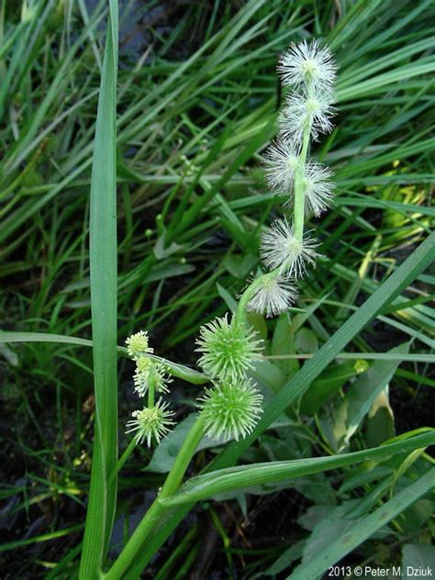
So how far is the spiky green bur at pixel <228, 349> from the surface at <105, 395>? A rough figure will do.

About 58 millimetres.

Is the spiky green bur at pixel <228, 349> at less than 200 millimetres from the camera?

No.

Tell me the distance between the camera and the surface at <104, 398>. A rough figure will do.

355 millimetres or so.

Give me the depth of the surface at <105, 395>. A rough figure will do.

I'd say 356 millimetres.

